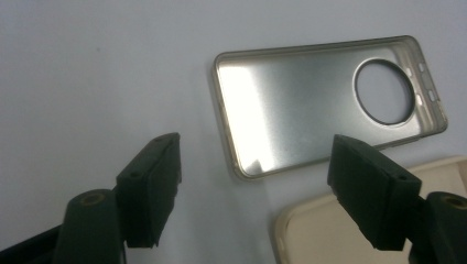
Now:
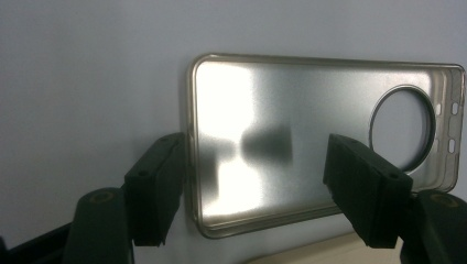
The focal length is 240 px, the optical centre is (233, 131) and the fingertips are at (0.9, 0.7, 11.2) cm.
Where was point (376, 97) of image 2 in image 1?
[351, 71]
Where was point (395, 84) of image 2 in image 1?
[364, 59]
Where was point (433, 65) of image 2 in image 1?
[388, 39]
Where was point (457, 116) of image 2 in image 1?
[425, 72]
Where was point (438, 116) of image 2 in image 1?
[411, 76]
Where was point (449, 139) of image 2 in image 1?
[427, 91]
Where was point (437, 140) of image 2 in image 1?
[418, 94]
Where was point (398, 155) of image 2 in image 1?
[391, 113]
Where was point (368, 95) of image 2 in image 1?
[344, 70]
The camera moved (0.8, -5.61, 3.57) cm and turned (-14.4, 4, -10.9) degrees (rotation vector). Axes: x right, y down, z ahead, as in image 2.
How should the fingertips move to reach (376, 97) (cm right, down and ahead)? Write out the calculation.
Match in image 1: (351, 71)
Lens distortion: small
Corrected for the turn = (351, 71) rotated by (14.4, -4, 10.9) degrees = (355, 29)
Shift in y = 29 - 97 = -68 px
Pixels from centre = 29 - 131 = -102 px
Depth = (focal length * move down - pixels from centre * move ahead) / shift = (240 * (-5.61) - (-102) * 3.57) / (-68) = (-1346.4 - (-364.14)) / (-68) = -982.26 / (-68) = 14.4 cm
Right of the camera = (x - centre x) * depth / focal length = (376 - 233) * 14.4 / 240 = 8.6 cm
Down from the camera = (y - centre y) * depth / focal length = (97 - 131) * 14.4 / 240 = -2.0 cm
Offset = (right, down, depth) - fingertips = (8.6, -2.0, 14.4) - (0.9, 0.7, 11.2) = (7.7, -2.7, 3.2) cm
Would closing now pinch that exact spot? no
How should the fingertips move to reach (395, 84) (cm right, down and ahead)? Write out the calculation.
Match in image 1: (364, 59)
Lens distortion: small
Corrected for the turn = (364, 59) rotated by (14.4, -4, 10.9) degrees = (372, 19)
Shift in y = 19 - 84 = -65 px
Pixels from centre = 19 - 131 = -112 px
Depth = (focal length * move down - pixels from centre * move ahead) / shift = (240 * (-5.61) - (-112) * 3.57) / (-65) = (-1346.4 - (-399.84)) / (-65) = -946.56 / (-65) = 14.6 cm
Right of the camera ~ 10.0 cm
Down from the camera ~ -2.9 cm
Offset = (right, down, depth) - fingertips = (10.0, -2.9, 14.6) - (0.9, 0.7, 11.2) = (9.1, -3.6, 3.4) cm
Would closing now pinch that exact spot? no
